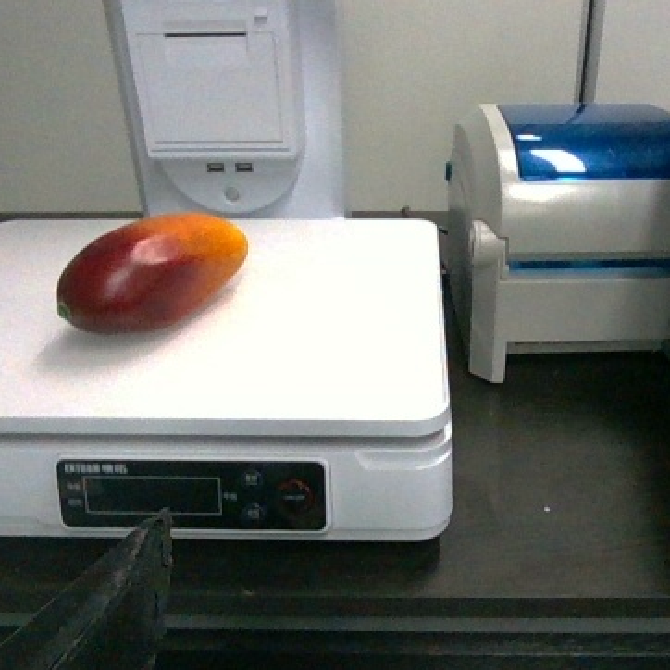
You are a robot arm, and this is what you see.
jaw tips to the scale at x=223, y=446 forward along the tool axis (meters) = 0.214
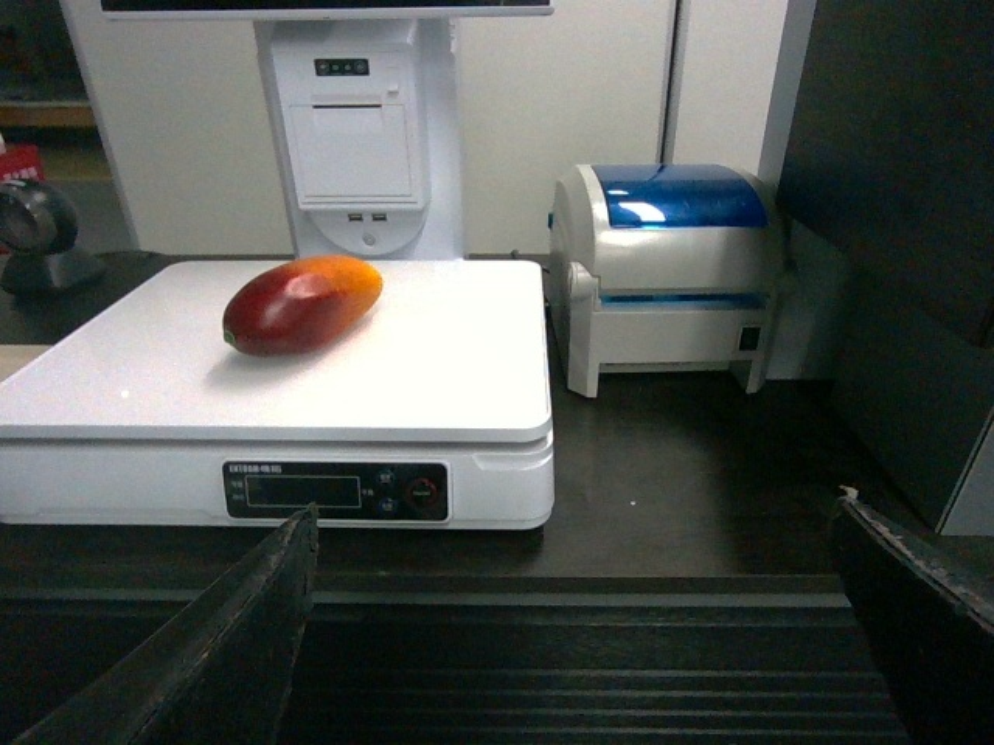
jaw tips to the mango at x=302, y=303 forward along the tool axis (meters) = 0.293
